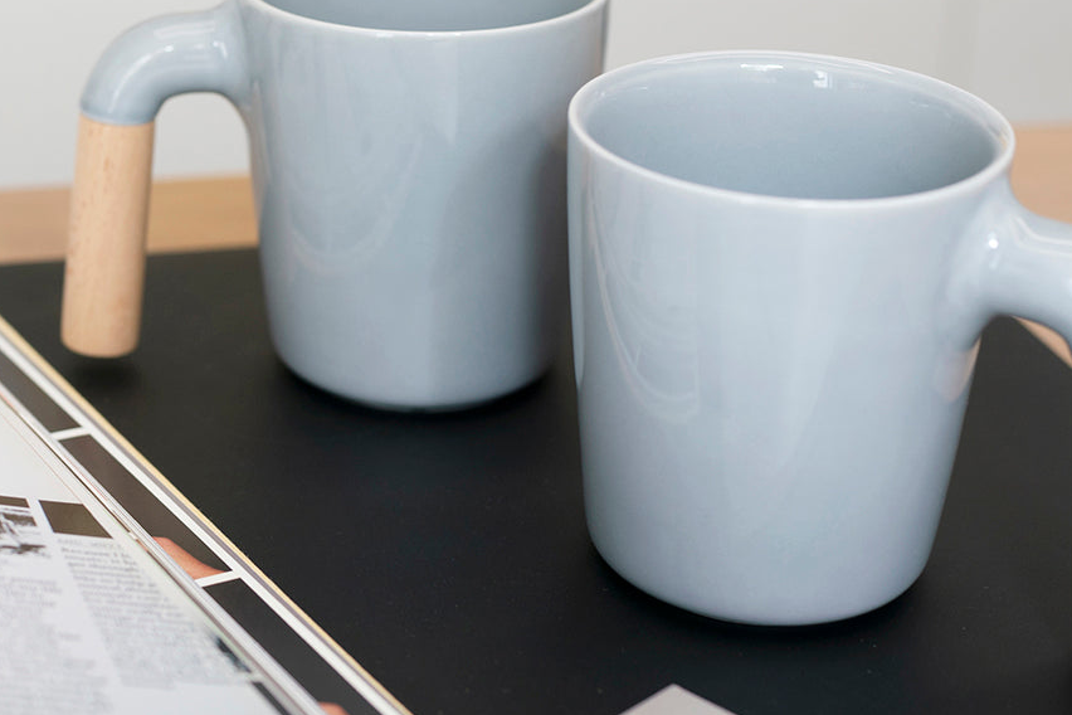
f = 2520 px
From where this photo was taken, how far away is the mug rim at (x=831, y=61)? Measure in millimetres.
521 mm

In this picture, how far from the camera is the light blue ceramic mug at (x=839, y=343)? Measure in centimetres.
46.3 cm

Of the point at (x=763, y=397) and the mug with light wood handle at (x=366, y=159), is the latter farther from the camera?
yes

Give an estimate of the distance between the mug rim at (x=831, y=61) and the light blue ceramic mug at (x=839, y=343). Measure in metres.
0.081 m

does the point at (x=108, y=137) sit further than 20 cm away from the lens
yes

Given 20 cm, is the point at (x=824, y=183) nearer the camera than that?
no

